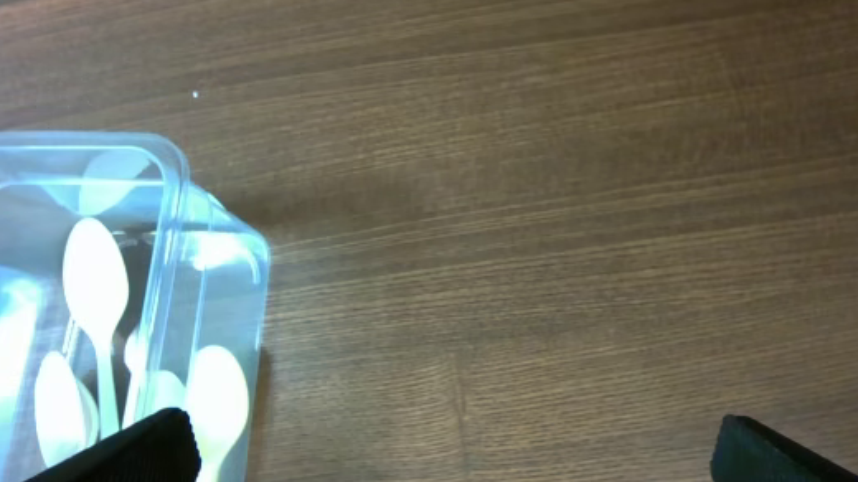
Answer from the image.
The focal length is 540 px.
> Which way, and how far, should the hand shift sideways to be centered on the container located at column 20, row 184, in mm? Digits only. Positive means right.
-199
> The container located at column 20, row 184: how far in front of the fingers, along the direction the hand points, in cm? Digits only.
15.8
